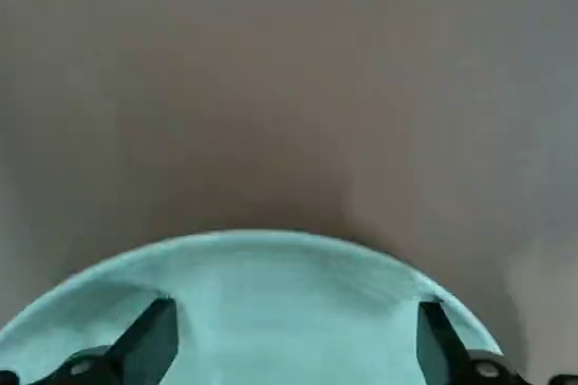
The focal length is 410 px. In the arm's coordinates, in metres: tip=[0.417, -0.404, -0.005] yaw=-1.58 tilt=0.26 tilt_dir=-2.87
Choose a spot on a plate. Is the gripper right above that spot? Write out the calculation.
Plate: pixel (289, 289)
Going straight down, the gripper lands at: (300, 306)
Error right in the picture ≈ -0.003 m
Error up in the picture ≈ 0.013 m
Picture right, in the arm's axes = (cos(yaw), sin(yaw)) = (cos(-1.58), sin(-1.58)) = (-0.009, -1.000)
Picture up, in the arm's axes = (-sin(yaw), cos(yaw)) = (1.000, -0.009)
Move = error right × picture right + error up × picture up = -0.003 × (-0.009, -1.000) + 0.013 × (1.000, -0.009) = (0.013, 0.003) m
New position = tip + move = (0.417, -0.404) + (0.013, 0.003) = (0.430, -0.401) m
Distance to move = √(0.013² + 0.003²) = 0.013 m
Lined up (within 0.02 m)? 0.013 < 0.02, so yes
